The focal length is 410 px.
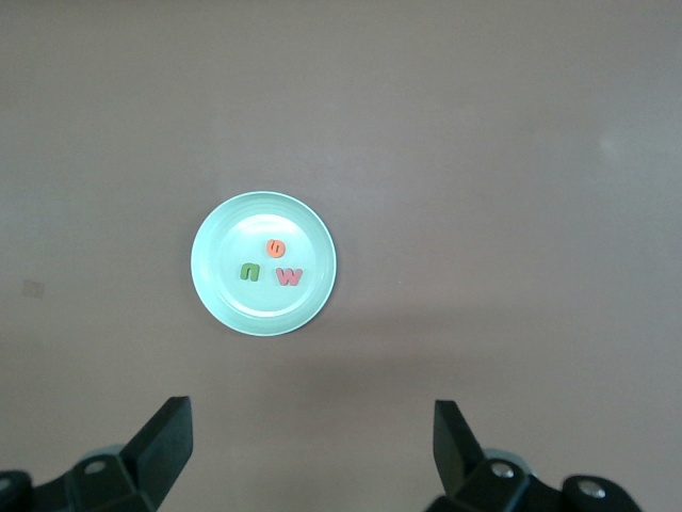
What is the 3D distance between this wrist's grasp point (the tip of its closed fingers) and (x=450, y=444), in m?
0.06

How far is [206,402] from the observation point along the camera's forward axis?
1.966 feet

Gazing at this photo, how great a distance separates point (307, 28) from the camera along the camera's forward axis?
1.871 ft

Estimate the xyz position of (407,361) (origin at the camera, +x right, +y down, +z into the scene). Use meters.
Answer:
(0.092, 0.149, 0.594)

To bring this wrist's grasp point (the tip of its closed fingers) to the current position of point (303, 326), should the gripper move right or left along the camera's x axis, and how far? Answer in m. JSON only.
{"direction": "left", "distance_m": 0.047}

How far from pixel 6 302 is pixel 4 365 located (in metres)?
0.09

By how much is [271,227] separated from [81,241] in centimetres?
27.5

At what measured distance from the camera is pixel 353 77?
574 millimetres

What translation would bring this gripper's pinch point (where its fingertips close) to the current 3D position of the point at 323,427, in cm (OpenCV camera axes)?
(-1.9, 18.7, 43.6)

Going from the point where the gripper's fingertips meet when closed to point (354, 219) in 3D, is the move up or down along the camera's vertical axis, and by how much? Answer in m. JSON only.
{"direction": "up", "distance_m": 0.114}

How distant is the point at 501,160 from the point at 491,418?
1.221 feet

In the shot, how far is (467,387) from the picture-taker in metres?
0.60

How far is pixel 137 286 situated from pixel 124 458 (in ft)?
1.74

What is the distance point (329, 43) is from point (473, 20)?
20.3cm

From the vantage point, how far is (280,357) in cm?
59.5

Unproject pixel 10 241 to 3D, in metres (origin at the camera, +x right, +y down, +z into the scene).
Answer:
(-0.479, -0.023, 0.586)

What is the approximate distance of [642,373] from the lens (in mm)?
595

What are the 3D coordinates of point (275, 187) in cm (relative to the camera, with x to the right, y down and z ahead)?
(-9.6, -9.9, 58.3)

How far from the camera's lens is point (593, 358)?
1.948 feet

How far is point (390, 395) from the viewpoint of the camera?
0.60m

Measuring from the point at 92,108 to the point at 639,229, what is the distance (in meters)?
0.80

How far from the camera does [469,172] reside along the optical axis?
58.1 cm
